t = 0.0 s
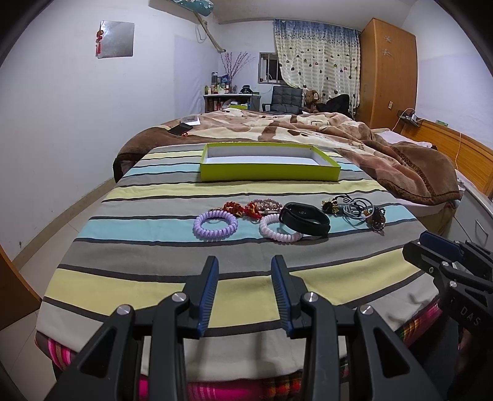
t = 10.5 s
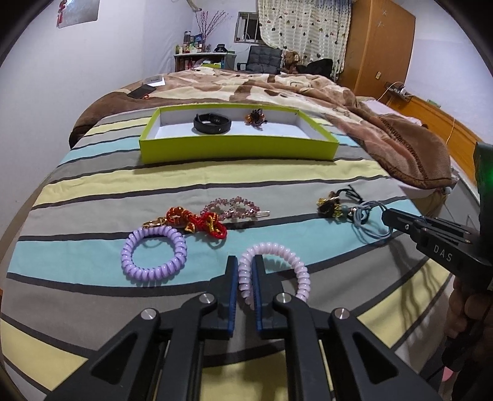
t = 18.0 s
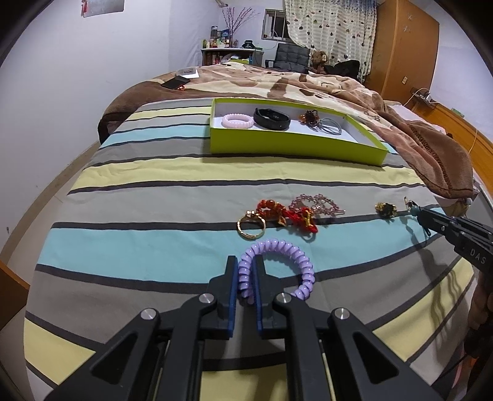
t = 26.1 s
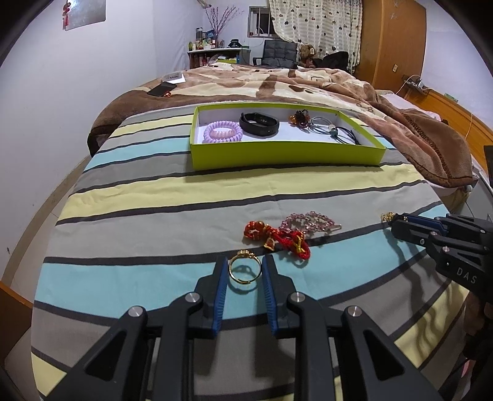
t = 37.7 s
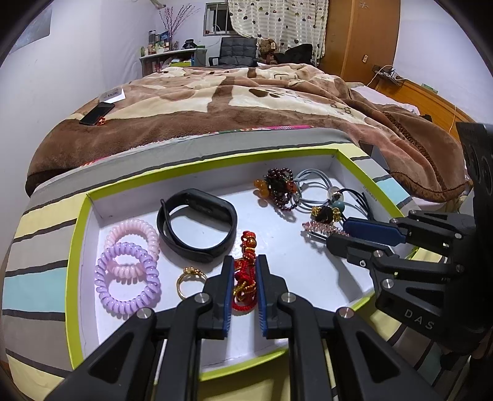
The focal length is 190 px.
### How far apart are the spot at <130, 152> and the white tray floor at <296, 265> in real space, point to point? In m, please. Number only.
0.252

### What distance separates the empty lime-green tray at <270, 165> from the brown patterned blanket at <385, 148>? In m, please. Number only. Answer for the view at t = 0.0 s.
1.016

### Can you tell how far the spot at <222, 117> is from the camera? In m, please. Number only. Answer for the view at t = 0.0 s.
1.225

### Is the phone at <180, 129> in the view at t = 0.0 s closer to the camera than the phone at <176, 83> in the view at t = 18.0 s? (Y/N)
N.

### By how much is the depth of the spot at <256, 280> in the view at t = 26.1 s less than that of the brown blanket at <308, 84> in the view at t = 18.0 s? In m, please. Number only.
0.808

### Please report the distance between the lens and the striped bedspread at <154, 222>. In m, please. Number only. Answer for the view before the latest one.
0.157

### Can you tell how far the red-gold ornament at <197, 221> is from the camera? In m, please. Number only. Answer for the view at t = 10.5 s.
0.149

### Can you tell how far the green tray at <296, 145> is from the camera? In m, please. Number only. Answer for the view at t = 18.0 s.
0.220

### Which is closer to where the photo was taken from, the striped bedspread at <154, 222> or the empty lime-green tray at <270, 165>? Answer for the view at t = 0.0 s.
striped bedspread

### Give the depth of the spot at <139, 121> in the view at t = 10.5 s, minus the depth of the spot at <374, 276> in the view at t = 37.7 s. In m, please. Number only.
0.226

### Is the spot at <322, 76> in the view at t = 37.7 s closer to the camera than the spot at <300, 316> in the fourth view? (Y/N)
N.

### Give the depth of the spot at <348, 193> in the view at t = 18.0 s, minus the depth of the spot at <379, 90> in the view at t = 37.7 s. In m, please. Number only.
-0.993

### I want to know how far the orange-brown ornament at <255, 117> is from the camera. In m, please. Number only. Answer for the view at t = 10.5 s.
0.312

